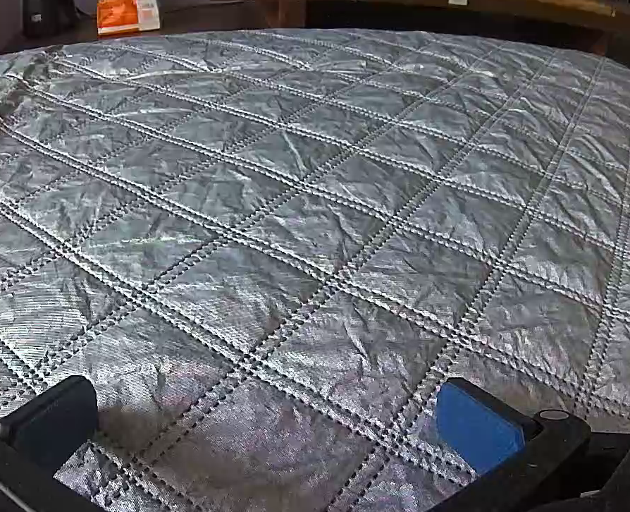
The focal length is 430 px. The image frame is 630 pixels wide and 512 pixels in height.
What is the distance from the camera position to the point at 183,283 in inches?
6.75

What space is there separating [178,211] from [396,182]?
0.12 m

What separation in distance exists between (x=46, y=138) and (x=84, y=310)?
173mm

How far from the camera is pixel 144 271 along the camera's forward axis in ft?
0.57

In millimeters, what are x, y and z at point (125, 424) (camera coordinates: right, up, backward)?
(-59, -54, -124)

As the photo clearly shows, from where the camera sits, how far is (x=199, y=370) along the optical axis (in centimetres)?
14.3

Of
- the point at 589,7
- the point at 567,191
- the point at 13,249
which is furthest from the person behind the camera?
the point at 589,7

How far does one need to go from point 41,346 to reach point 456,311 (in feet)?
0.54

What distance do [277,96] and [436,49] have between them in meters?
0.25

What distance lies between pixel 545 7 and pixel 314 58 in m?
0.73

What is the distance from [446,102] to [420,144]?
0.09 m

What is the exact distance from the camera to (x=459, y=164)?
0.26 m

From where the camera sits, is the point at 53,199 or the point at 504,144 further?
the point at 504,144

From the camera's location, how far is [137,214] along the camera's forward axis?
0.663 ft

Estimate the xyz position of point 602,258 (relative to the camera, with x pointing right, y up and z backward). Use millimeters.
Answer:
(158, -3, -204)

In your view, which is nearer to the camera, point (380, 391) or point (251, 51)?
point (380, 391)

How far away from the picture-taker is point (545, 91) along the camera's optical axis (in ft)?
1.31

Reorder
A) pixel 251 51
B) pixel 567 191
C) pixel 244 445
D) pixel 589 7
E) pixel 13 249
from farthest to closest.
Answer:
pixel 589 7, pixel 251 51, pixel 567 191, pixel 13 249, pixel 244 445

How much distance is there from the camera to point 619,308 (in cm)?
17.7

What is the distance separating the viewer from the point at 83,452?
11.4cm

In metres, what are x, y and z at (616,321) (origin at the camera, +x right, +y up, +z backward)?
(0.142, -0.031, -0.170)

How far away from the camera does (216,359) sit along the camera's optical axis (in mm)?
147

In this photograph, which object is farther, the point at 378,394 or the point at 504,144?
the point at 504,144
